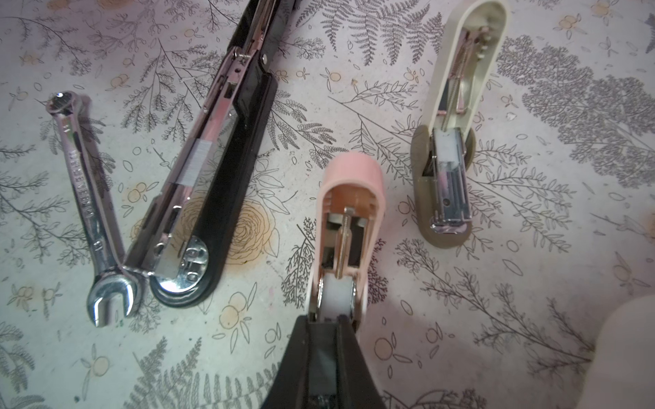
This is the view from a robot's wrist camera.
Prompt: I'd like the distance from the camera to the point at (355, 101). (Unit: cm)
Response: 16.9 cm.

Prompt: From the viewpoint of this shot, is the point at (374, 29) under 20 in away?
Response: Yes

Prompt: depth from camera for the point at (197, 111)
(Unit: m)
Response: Maybe 0.170 m.

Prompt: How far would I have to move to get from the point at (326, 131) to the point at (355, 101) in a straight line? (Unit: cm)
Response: My estimate is 3.2 cm.

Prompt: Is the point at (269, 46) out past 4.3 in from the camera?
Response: Yes

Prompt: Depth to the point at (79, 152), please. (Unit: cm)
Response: Looks like 15.3 cm.

